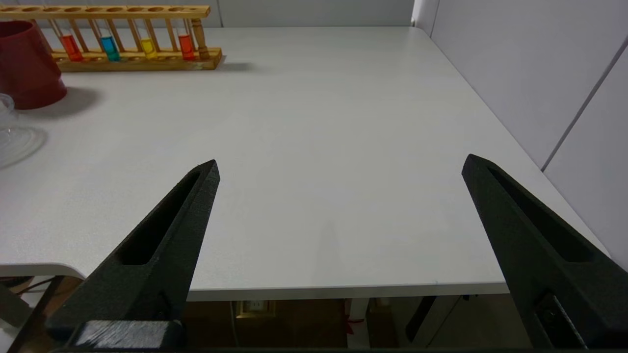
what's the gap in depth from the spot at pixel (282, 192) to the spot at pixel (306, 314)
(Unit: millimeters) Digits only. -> 540
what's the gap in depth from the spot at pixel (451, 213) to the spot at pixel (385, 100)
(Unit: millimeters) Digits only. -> 181
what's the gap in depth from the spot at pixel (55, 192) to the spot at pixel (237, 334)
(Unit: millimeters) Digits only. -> 463
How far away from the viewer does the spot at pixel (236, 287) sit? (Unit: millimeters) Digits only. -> 251
